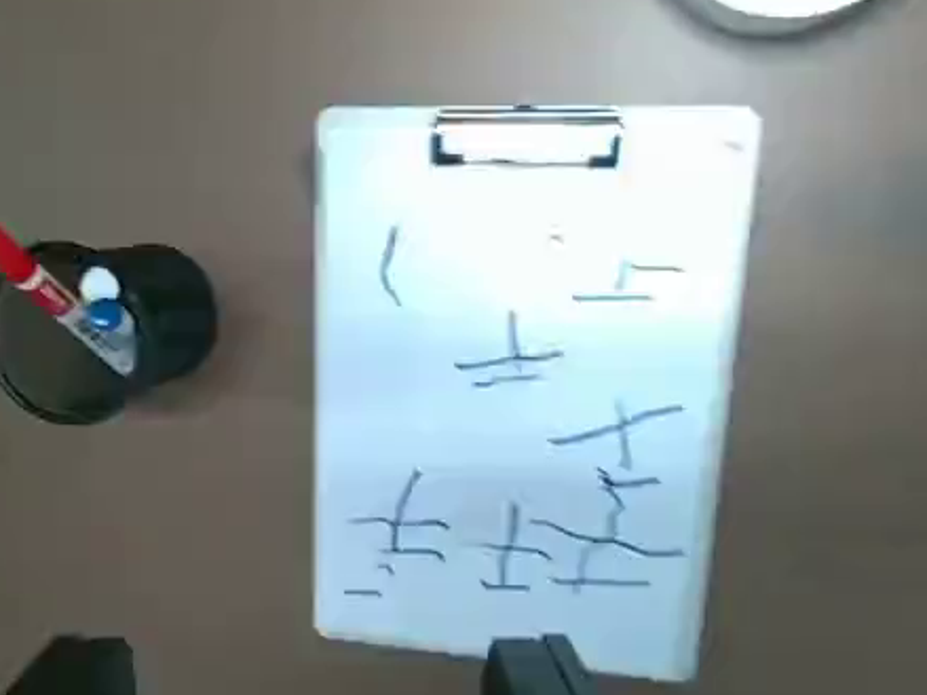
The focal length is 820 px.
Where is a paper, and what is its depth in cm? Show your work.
Pixel: (526, 328)
Edges: (318, 385), (727, 394)
Size in the image = sqrt((727 - 318)^2 + (394 - 385)^2) = 409 px
Real size: about 22.2 cm
Distance = focal length * real size / size in the image = 820 * 22.2 / 409 = 44.5 cm
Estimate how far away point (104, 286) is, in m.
0.366
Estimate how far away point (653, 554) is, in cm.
45.2
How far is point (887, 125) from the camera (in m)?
0.385
